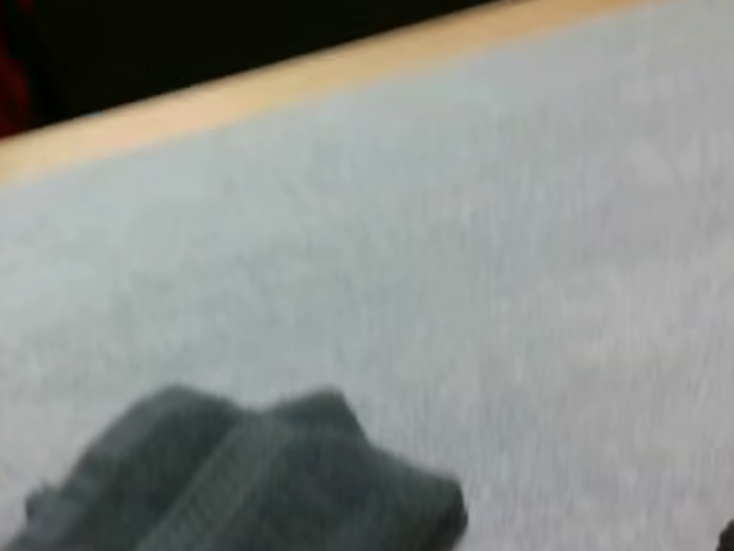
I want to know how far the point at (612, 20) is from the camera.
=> 70.8 centimeters
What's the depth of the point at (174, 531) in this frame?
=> 40.2 centimeters
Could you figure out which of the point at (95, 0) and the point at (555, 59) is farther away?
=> the point at (95, 0)
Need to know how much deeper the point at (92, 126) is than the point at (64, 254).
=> 12.1 centimeters
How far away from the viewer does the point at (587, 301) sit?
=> 51.5 centimeters
